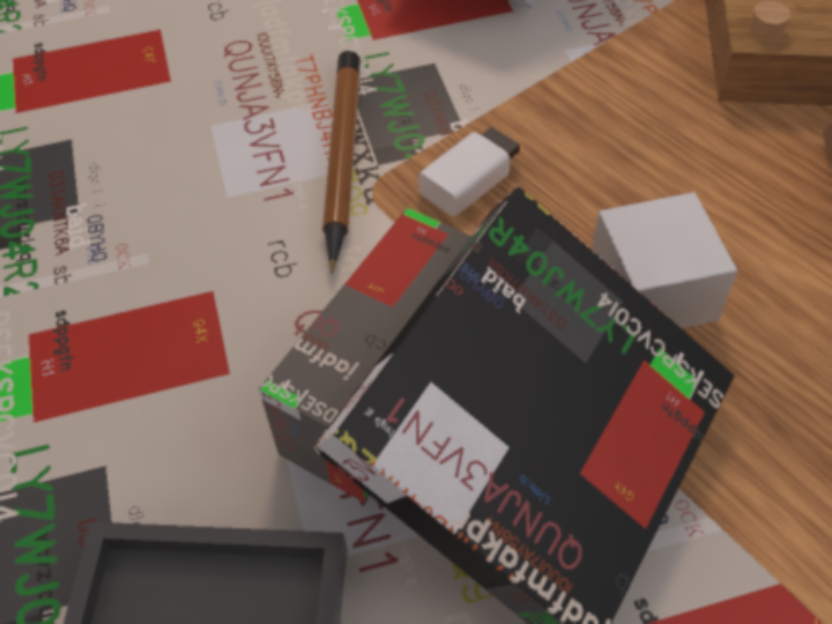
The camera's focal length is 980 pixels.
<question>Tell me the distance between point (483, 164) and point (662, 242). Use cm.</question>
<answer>Approximately 8.1cm.</answer>
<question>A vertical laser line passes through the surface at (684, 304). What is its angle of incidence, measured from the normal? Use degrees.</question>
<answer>Approximately 90°.</answer>
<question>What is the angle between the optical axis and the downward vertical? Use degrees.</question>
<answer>Approximately 36°.</answer>
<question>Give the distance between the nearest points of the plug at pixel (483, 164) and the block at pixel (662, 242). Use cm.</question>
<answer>Approximately 5.1cm.</answer>
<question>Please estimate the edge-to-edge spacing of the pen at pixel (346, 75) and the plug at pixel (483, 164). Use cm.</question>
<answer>Approximately 2.6cm.</answer>
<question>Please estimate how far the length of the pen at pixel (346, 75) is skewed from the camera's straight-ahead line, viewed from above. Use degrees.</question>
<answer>Approximately 3°.</answer>
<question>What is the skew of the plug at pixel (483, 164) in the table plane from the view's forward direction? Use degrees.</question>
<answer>Approximately 47°.</answer>
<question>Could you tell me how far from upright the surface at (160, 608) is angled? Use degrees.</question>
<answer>Approximately 90°.</answer>
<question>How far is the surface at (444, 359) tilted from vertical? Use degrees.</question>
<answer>Approximately 61°.</answer>
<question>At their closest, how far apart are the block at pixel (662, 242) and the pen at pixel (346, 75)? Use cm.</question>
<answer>Approximately 9.1cm.</answer>
